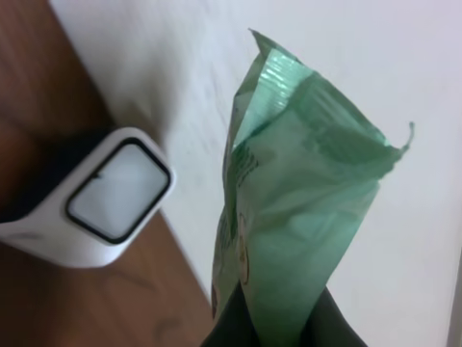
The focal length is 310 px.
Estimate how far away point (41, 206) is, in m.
0.223
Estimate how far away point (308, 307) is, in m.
0.066
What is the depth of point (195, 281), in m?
0.493
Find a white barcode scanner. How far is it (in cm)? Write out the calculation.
Pixel: (76, 217)
Opposite edges: (38, 257), (150, 139)
Size in pixels = sqrt((150 - 38)^2 + (257 - 139)^2) = 163 px
Real size ≈ 13.7 cm
Depth = focal length * real size / size in pixels = 310 * 13.7 / 163 = 26.1 cm
